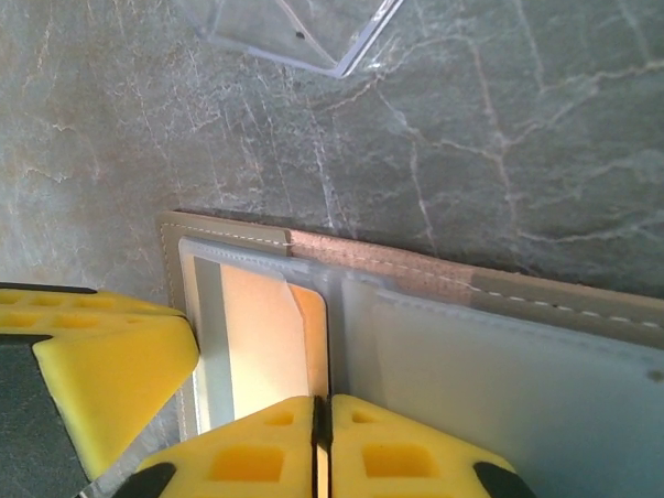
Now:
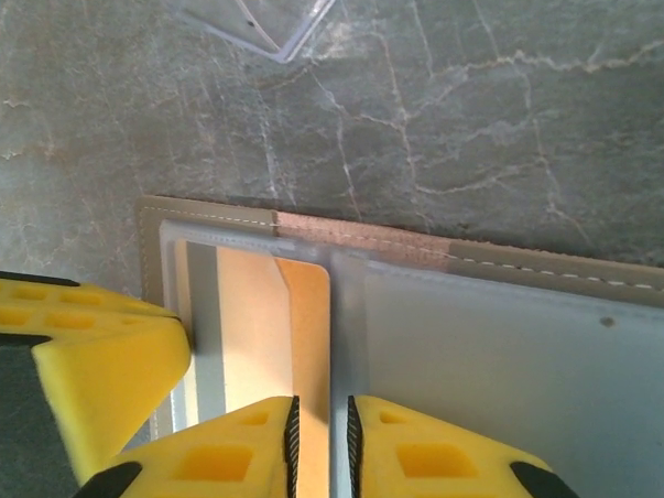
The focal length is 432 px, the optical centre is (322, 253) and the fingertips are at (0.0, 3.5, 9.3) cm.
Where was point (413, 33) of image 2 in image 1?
[515, 34]
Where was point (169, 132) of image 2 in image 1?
[212, 158]
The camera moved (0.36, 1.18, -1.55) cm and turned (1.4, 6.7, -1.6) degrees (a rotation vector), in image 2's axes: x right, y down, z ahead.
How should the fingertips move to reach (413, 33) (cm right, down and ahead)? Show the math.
Match in image 1: (515, 34)
Lens distortion: small
Corrected for the turn = (515, 34) rotated by (-1.4, -6.7, 1.6) degrees = (461, 61)
Shift in x = 461 − 413 = 48 px
Pixels from centre = 461 − 322 = 139 px
Depth = (focal length × move right − pixels from centre × move ahead) / shift = (432 × 0.36 − 139 × (-1.55)) / 48 = (155.52 − (-215.45)) / 48 = 370.97 / 48 = 7.7 cm
Right of the camera = (x − centre x) × depth / focal length = (413 − 322) × 7.7 / 432 = 1.6 cm
Down from the camera = (y − centre y) × depth / focal length = (33 − 253) × 7.7 / 432 = -3.9 cm
Offset = (right, down, depth) − fingertips = (1.6, -3.9, 7.7) − (0.0, 3.5, 9.3) = (1.6, -7.4, -1.6) cm
Between the fingers? no
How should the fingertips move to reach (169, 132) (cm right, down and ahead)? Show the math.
Match in image 1: (212, 158)
Lens distortion: small
Corrected for the turn = (212, 158) rotated by (-1.4, -6.7, 1.6) degrees = (160, 162)
Shift in y = 162 − 132 = 30 px
Pixels from centre = 162 − 253 = -91 px
Depth = (focal length × move down − pixels from centre × move ahead) / shift = (432 × 1.18 − (-91) × (-1.55)) / 30 = (509.76 − 141.05) / 30 = 368.71 / 30 = 12.3 cm
Right of the camera = (x − centre x) × depth / focal length = (169 − 322) × 12.3 / 432 = -4.4 cm
Down from the camera = (y − centre y) × depth / focal length = (132 − 253) × 12.3 / 432 = -3.4 cm
Offset = (right, down, depth) − fingertips = (-4.4, -3.4, 12.3) − (0.0, 3.5, 9.3) = (-4.4, -6.9, 3.0) cm
Between the fingers? no
